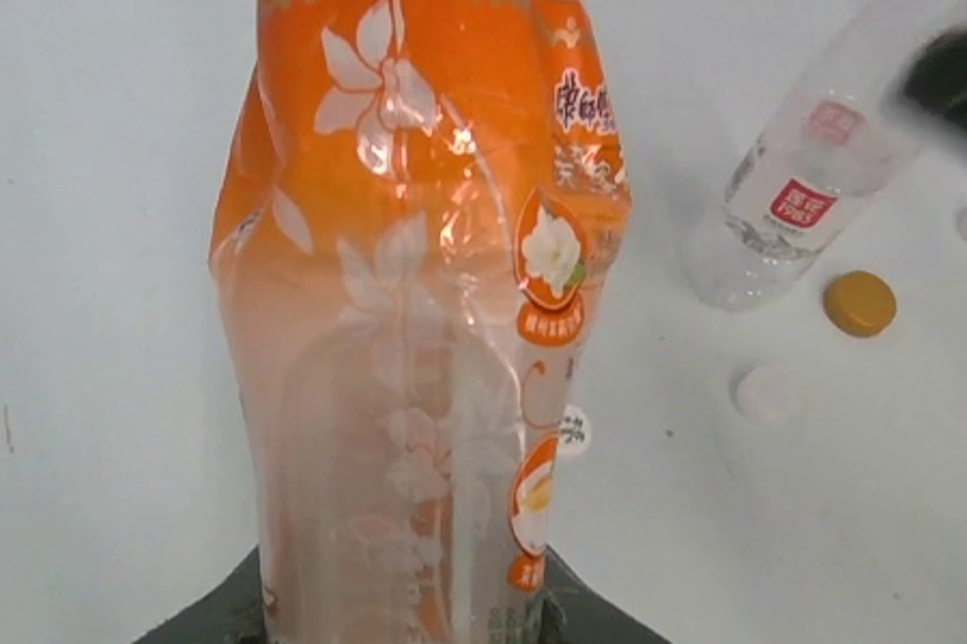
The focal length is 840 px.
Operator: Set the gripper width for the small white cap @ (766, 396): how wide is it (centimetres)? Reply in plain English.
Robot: Measured across, the small white cap @ (766, 396) comes to 3.5 centimeters.
